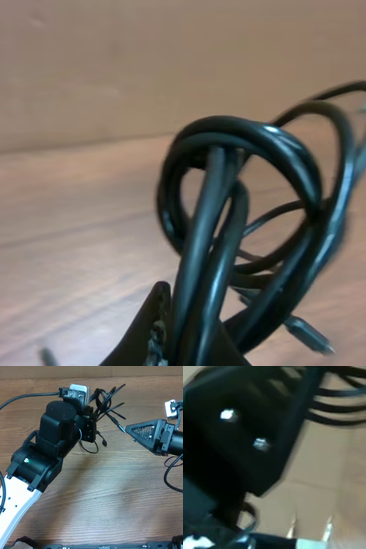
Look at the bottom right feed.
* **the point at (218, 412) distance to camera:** 184 mm
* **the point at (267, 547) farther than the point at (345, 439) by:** 2811 mm
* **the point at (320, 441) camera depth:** 1013 mm
